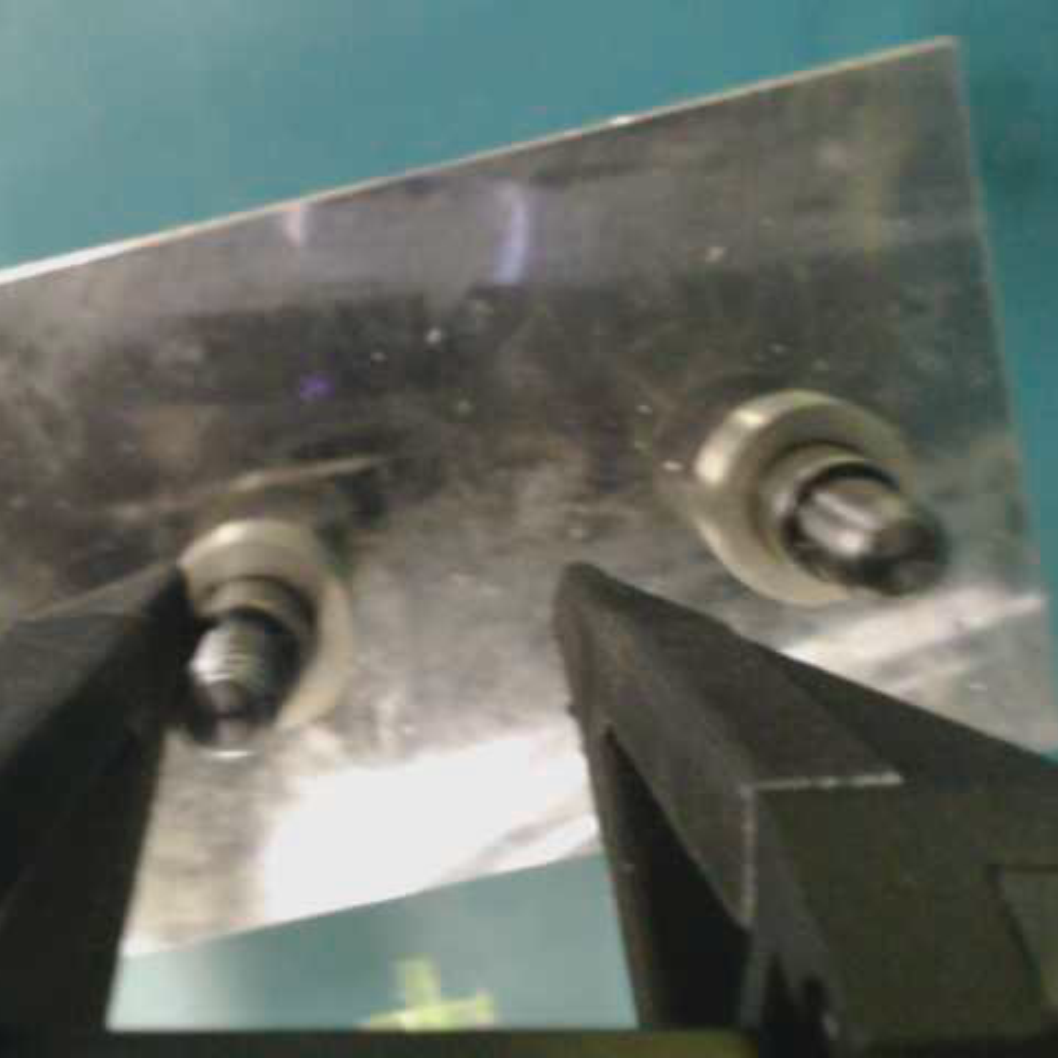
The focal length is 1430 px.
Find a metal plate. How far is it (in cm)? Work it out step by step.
Location: (490, 325)
Edge pixels: (406, 176), (572, 852)
Size in pixels = sqrt((572 - 406)^2 + (852 - 176)^2) = 696 px
Actual size: about 9.9 cm
Distance = focal length * actual size / size in pixels = 1430 * 9.9 / 696 = 20.3 cm
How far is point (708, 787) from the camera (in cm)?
10.0
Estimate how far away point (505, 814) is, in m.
0.208
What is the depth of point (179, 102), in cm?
20.9
